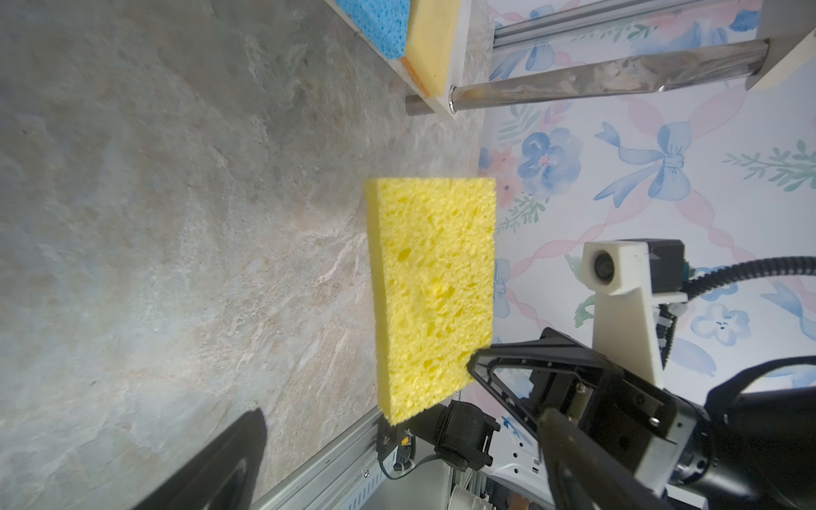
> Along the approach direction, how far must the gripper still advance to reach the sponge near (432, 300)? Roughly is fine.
7cm.
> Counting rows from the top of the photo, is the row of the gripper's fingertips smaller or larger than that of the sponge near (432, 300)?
Larger.
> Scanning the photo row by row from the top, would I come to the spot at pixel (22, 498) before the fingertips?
No.
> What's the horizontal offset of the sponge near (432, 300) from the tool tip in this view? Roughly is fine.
Right by 2cm.
